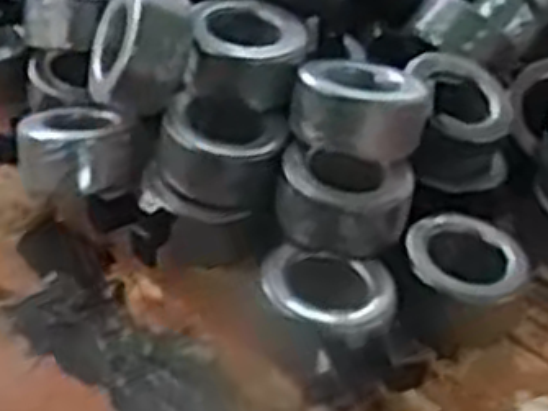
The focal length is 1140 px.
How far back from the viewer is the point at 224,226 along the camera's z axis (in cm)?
64.7

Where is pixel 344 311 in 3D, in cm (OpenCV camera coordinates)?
(3.5, 5.4, 58.3)

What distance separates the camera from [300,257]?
608 mm

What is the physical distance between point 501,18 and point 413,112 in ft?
0.598

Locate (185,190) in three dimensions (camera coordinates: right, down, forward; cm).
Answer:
(-4.9, -0.8, 62.7)

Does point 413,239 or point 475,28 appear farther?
point 475,28

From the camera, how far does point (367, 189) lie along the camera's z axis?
0.605 meters

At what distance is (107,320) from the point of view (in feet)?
1.954

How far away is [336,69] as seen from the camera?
63.8 centimetres

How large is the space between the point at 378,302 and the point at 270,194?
88mm

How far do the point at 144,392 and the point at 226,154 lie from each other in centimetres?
13.8

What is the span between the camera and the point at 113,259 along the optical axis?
0.627 m

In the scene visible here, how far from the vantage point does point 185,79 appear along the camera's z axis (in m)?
0.633

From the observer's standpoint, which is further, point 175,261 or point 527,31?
point 527,31

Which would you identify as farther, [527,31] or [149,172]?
[527,31]

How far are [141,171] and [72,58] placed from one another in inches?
4.54

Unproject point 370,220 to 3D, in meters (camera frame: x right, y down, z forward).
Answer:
(0.050, 0.008, 0.608)

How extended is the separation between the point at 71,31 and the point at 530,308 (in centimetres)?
31.5

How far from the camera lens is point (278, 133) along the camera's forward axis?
2.099 feet

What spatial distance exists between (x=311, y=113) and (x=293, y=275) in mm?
86

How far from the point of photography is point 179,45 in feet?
2.025
